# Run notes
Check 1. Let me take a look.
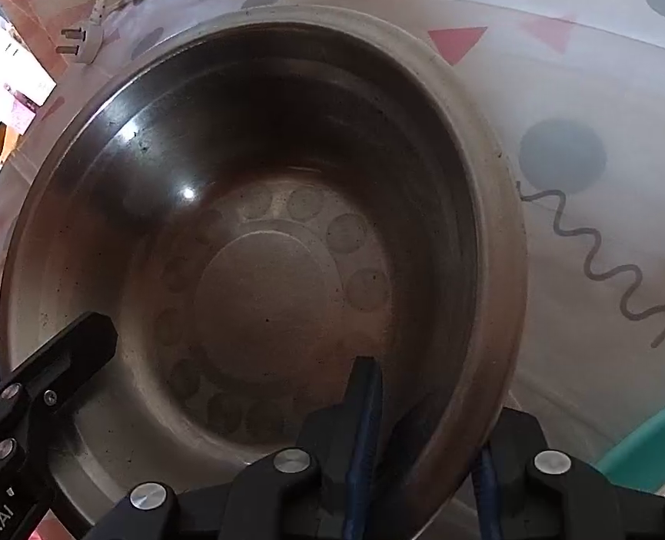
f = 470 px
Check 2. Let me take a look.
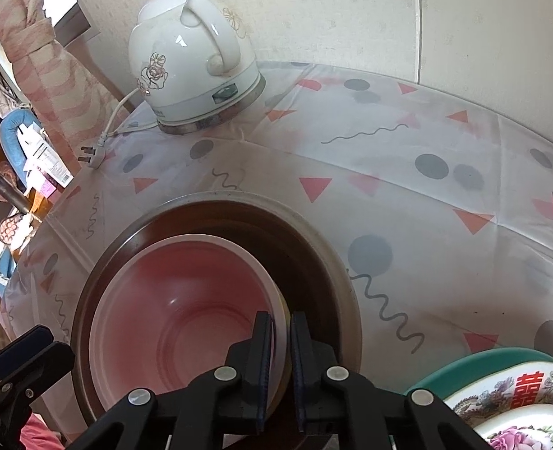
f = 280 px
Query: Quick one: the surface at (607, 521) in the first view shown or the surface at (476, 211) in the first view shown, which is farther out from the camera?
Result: surface at (476, 211) in the first view shown
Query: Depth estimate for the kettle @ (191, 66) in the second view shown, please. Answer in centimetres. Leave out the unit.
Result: 24.6
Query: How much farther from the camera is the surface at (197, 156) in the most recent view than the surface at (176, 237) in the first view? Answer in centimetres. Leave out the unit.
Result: 10.2
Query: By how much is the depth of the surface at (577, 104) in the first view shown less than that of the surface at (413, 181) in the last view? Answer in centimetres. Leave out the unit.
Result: 5.8
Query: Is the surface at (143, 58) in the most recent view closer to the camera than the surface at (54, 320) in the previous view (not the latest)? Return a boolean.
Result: False
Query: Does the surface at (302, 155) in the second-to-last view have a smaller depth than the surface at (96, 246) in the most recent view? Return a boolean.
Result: True
